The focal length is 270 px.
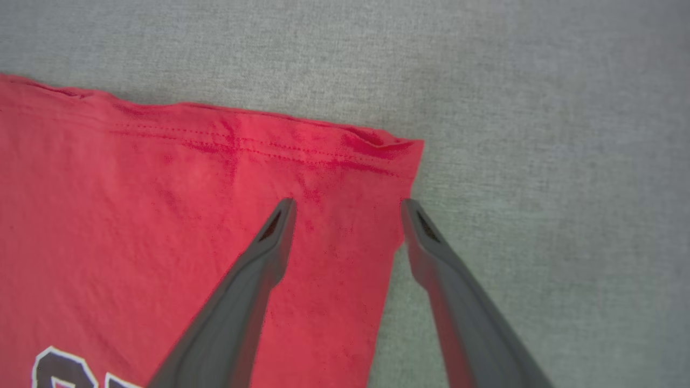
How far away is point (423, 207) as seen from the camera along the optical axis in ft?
0.447

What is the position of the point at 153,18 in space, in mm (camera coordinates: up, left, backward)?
(107, 117, -158)

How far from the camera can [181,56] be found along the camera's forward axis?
154 millimetres

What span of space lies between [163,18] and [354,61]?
122 millimetres

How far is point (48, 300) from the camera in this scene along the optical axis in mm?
150

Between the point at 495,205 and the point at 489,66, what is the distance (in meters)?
0.075

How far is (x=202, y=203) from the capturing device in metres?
0.149

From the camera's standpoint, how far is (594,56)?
140 mm

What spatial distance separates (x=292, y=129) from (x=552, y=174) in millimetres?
138

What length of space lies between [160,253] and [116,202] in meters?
0.041

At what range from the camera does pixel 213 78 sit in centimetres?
15.1

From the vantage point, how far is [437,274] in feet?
0.246

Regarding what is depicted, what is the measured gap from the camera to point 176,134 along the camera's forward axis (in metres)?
0.151

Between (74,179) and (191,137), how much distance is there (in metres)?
0.080

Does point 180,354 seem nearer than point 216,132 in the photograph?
Yes

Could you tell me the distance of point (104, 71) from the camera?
6.19 inches

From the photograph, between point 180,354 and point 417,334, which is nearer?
point 180,354

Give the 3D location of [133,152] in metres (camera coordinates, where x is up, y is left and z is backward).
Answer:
(0.023, 0.123, -0.153)

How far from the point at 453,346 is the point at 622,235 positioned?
13.7cm

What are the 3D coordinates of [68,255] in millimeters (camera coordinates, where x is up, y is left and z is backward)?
(-38, 165, -151)

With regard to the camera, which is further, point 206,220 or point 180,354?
point 206,220
